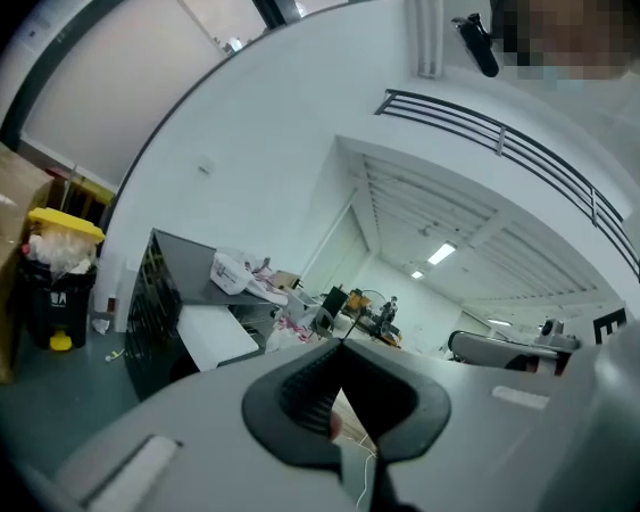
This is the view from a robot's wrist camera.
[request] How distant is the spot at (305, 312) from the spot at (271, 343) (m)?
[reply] 0.85 m.
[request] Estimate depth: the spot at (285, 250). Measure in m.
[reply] 2.05 m.
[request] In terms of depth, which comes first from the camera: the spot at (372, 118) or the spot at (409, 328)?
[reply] The spot at (372, 118).
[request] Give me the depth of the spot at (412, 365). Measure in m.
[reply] 0.06 m.
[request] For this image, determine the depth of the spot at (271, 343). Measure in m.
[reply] 1.23 m.
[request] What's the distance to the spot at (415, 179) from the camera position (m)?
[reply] 1.81 m.
